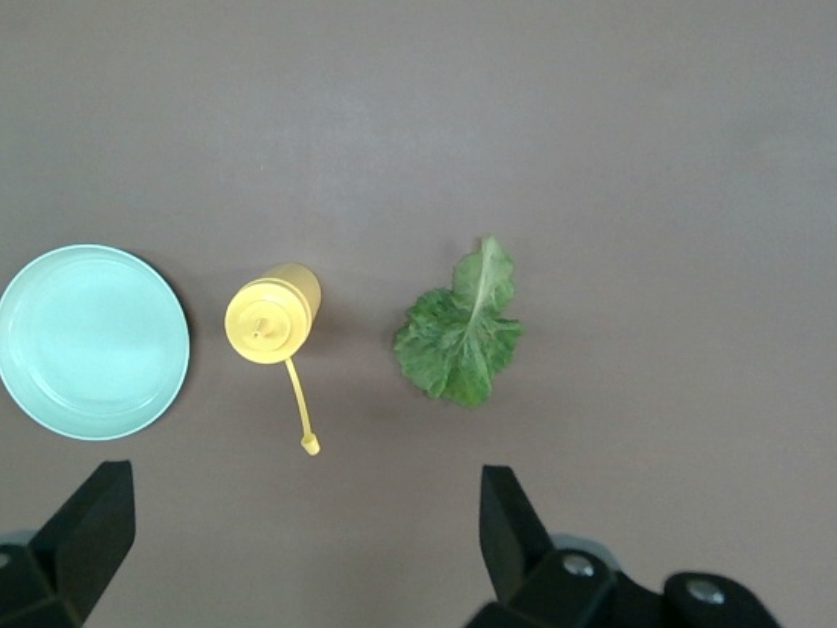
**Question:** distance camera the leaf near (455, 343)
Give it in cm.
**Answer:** Maybe 58.4 cm.

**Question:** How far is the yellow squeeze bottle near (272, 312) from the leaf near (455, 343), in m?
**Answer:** I get 0.226 m.

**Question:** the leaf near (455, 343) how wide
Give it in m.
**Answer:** Close to 0.141 m.

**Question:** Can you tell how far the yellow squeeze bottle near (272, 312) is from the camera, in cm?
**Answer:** I'd say 42.9 cm.

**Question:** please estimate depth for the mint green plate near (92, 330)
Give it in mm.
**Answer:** Somewhere near 601 mm.

